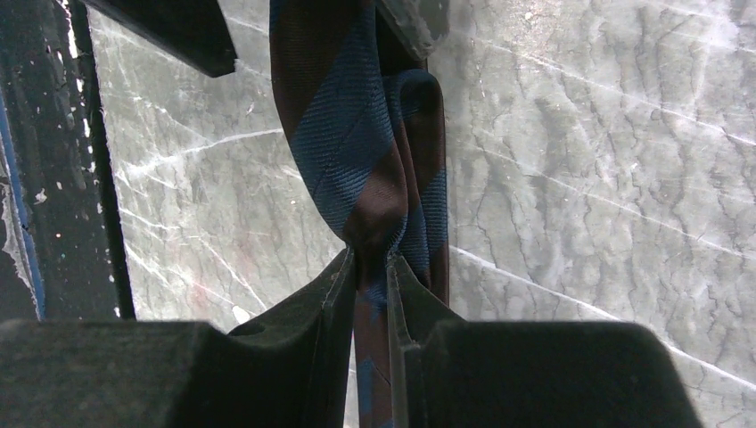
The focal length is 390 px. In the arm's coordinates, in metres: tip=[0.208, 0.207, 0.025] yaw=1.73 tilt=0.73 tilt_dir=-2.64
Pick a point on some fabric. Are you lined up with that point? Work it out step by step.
Fabric: at (357, 94)
Spot straight below the gripper: (370, 260)
Error right in the picture ≈ 0.004 m
Error up in the picture ≈ 0.059 m
Picture right, in the arm's axes = (cos(yaw), sin(yaw)) = (cos(1.73), sin(1.73)) = (-0.159, 0.987)
Picture up, in the arm's axes = (-sin(yaw), cos(yaw)) = (-0.987, -0.159)
Move = error right × picture right + error up × picture up = 0.004 × (-0.159, 0.987) + 0.059 × (-0.987, -0.159) = (-0.059, -0.005) m
Goal = tip + move = (0.208, 0.207) + (-0.059, -0.005) = (0.149, 0.202) m
Distance to move = √((-0.059)² + (-0.005)²) = 0.059 m
Lined up (within 0.02 m)? 0.059 ≥ 0.02, so no
